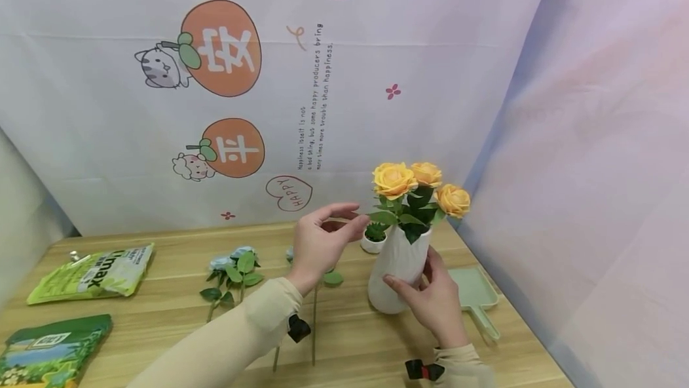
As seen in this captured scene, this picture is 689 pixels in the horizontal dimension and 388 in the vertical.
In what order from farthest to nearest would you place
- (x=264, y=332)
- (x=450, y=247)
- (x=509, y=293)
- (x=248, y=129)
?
(x=450, y=247) > (x=509, y=293) > (x=248, y=129) > (x=264, y=332)

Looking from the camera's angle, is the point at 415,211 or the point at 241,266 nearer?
the point at 415,211

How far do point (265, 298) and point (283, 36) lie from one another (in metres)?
0.445

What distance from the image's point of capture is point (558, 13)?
572mm

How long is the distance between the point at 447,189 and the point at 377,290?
0.262 metres

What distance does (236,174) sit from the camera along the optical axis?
26.45 inches

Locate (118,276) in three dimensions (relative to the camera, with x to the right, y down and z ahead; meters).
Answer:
(-0.455, 0.186, 0.590)

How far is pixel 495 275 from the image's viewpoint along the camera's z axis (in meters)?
0.768

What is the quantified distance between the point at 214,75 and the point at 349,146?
12.14 inches

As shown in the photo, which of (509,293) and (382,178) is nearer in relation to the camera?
(382,178)

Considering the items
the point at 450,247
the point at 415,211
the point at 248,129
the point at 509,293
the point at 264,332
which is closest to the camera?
the point at 264,332

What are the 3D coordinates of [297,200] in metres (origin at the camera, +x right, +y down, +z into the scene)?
(-0.121, 0.019, 0.778)

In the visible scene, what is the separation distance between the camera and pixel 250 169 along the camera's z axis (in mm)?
672

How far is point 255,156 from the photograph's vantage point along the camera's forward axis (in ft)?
2.120

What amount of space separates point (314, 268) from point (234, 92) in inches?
14.50

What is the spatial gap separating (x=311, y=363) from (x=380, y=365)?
0.118 meters

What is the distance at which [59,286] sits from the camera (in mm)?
564

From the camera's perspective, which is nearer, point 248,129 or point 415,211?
point 415,211

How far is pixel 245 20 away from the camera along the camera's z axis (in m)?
0.467

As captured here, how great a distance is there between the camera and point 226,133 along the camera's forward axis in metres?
0.598

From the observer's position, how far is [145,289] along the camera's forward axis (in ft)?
2.000

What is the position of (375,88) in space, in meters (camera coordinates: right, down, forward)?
(0.059, -0.225, 0.604)

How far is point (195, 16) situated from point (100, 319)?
601mm
